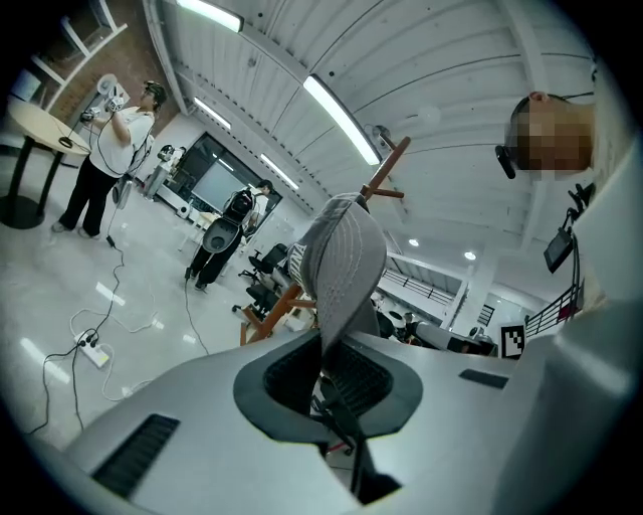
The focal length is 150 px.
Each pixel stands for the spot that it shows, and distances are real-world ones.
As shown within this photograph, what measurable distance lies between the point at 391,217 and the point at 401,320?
2.123 metres

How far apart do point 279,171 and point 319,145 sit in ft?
4.662

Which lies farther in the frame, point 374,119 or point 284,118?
point 284,118

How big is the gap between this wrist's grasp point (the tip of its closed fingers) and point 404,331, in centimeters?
208.6

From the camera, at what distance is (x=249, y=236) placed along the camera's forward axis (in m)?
4.899

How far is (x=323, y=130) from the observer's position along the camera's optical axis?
1.964 m

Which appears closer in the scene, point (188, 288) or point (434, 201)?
point (188, 288)

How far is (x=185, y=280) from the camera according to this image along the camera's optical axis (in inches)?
68.51

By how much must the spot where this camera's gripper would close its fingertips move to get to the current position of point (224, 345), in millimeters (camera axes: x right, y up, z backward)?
(-1026, -893, -1211)

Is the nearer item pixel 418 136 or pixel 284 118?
pixel 418 136

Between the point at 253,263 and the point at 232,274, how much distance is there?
528 millimetres

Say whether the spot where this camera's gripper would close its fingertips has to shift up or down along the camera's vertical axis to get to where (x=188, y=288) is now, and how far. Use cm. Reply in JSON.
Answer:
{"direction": "down", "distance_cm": 37.8}

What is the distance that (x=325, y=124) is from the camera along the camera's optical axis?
6.012 feet

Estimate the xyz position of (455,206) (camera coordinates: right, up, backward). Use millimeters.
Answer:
(1882, 694, -1655)

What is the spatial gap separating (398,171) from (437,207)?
32.26 inches

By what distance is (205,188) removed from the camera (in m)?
3.995

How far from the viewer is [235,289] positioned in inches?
100.39

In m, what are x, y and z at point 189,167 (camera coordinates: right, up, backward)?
(-4.190, 2.845, -3.540)

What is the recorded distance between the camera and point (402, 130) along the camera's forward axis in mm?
1283

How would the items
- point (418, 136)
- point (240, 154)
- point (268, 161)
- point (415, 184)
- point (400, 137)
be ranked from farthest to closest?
point (240, 154)
point (268, 161)
point (415, 184)
point (400, 137)
point (418, 136)

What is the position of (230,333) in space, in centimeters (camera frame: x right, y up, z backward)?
(-106.5, -91.3, -153.6)

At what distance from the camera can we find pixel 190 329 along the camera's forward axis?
1.183 meters

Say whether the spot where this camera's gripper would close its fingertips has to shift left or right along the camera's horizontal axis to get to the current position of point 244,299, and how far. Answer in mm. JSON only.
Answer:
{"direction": "left", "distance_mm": 1337}

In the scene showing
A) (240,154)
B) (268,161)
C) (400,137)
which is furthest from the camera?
(240,154)

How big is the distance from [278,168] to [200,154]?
3.109 meters

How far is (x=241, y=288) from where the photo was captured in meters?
2.742

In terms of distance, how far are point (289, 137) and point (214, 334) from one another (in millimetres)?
3450
